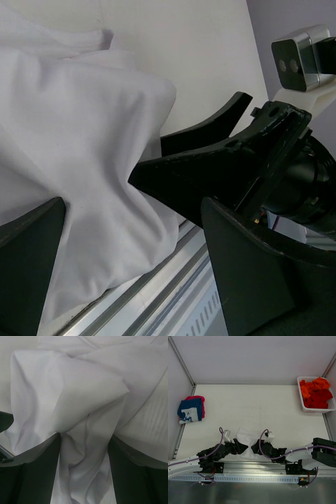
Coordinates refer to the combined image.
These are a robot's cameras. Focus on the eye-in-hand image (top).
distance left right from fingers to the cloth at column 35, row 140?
5.2 centimeters left
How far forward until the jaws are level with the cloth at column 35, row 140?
3.5 centimeters
